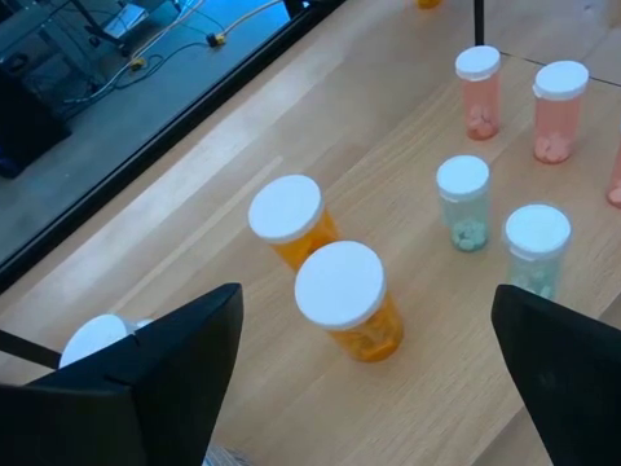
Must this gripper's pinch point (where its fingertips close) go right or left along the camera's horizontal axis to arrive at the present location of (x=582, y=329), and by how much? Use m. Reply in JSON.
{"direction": "right", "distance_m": 0.036}

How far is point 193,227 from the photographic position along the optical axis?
1.411ft

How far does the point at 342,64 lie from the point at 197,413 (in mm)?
482

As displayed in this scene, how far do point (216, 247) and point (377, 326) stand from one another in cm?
23.4

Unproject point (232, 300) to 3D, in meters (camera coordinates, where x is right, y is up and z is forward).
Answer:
(-0.018, -0.016, 0.099)

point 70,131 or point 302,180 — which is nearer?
point 302,180

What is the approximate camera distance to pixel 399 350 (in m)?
0.24

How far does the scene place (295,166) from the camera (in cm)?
42.5

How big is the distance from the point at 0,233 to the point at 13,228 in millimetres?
80

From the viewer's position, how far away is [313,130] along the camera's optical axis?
1.466 ft

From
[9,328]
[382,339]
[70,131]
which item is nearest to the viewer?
[382,339]

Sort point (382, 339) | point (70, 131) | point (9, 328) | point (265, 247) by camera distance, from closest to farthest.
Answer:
1. point (382, 339)
2. point (265, 247)
3. point (9, 328)
4. point (70, 131)

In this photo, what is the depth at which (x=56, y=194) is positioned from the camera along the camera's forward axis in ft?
7.25

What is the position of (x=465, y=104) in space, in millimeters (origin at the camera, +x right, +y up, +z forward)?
(108, 90, 287)

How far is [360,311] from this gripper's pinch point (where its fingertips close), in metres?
0.08

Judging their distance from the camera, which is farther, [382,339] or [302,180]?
[302,180]

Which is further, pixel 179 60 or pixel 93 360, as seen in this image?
pixel 179 60

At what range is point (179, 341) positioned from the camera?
76 millimetres

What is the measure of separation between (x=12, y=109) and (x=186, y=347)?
307.5 centimetres

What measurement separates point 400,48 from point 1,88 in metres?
2.79

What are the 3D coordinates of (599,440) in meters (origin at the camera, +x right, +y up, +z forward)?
(0.049, -0.035, 0.068)

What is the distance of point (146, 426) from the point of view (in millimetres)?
65

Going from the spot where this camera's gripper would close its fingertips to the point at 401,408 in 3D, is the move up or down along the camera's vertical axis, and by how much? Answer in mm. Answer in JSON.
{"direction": "down", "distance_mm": 73}

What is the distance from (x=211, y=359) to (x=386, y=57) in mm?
462

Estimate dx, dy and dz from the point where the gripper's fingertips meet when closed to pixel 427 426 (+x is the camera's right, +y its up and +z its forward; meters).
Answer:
(0.045, -0.079, 0.101)

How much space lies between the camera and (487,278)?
0.24 meters

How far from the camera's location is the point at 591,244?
0.23 meters
